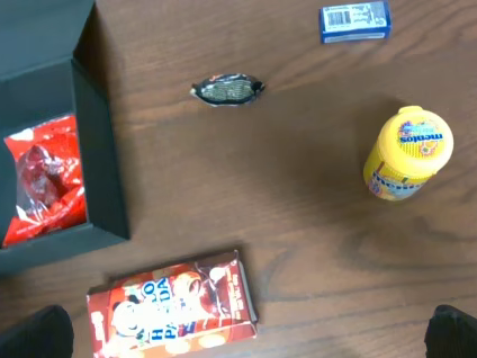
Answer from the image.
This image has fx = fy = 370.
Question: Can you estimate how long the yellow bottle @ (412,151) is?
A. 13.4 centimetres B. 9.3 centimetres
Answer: B

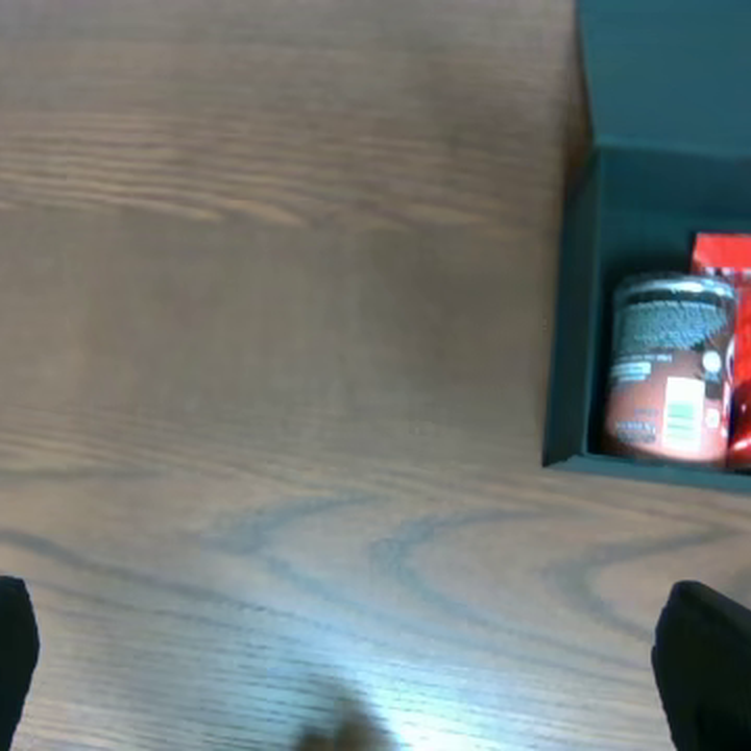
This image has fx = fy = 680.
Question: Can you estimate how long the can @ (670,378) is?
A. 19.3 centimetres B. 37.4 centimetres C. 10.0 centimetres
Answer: C

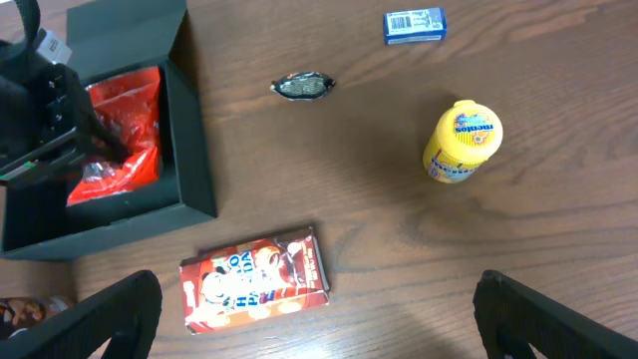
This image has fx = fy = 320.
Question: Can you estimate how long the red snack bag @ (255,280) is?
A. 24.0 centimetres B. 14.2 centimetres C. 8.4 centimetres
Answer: B

